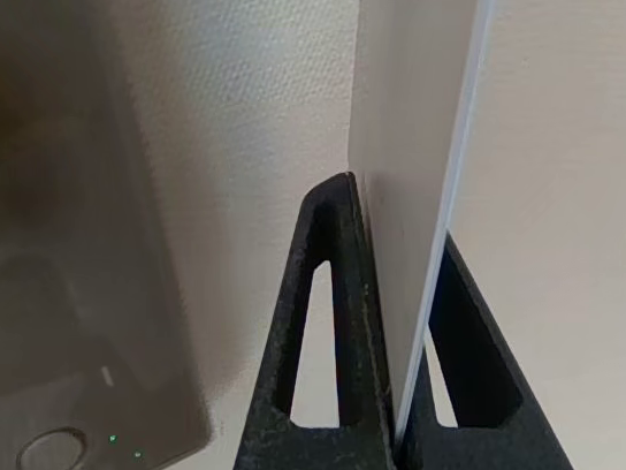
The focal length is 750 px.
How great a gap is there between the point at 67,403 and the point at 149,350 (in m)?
0.020

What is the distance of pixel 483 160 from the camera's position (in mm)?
205

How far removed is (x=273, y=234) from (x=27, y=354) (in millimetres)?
63

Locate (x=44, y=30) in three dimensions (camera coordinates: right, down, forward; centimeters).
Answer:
(-4.1, -3.1, 11.2)

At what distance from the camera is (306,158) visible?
17.2 centimetres

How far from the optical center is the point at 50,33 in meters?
0.113

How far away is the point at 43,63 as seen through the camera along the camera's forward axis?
0.115 m

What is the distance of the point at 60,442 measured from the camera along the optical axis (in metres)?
0.159

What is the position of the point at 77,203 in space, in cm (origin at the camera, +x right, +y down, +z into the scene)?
(-4.2, -0.6, 13.1)

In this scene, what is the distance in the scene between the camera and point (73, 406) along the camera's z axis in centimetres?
15.6

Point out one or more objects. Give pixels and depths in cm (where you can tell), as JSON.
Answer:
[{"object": "round button", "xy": [53, 455], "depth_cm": 16.0}, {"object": "sign", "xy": [420, 95]}]

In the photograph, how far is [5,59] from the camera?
0.111m

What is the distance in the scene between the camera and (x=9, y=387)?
0.145 metres
